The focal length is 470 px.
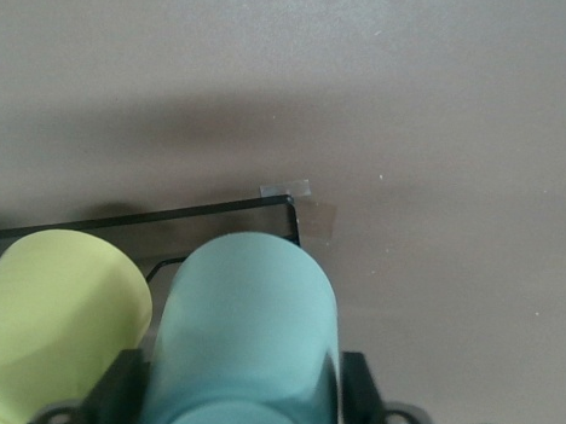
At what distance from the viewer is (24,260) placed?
187mm

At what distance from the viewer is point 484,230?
301mm

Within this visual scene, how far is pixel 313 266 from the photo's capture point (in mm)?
187

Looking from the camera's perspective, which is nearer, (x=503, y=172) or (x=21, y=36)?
(x=21, y=36)

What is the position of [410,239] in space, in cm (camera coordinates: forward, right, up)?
(30.1, 8.2, -1.8)

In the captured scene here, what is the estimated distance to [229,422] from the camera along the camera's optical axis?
117 millimetres

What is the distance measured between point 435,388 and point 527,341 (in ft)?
0.237

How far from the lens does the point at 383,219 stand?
0.296m

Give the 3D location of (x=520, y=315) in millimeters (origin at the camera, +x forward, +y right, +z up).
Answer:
(323, 163, -71)

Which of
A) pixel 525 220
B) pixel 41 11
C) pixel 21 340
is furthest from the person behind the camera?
pixel 525 220

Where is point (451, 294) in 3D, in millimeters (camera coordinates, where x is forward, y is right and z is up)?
(315, 113, -55)

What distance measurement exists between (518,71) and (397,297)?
0.517ft

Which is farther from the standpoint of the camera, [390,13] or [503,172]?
[503,172]

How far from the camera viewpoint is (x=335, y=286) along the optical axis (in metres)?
0.310

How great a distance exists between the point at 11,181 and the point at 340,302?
220mm

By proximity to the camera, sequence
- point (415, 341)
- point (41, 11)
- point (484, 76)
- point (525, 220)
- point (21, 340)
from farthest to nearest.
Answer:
point (415, 341) > point (525, 220) > point (484, 76) > point (41, 11) > point (21, 340)

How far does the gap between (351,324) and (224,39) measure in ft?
0.654

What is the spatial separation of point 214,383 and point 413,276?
217mm

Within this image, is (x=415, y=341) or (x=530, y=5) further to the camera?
(x=415, y=341)

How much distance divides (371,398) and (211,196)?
184 mm

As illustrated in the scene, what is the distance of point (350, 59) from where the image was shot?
0.864 feet

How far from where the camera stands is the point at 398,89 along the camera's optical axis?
0.270 meters

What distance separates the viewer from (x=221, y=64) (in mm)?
261
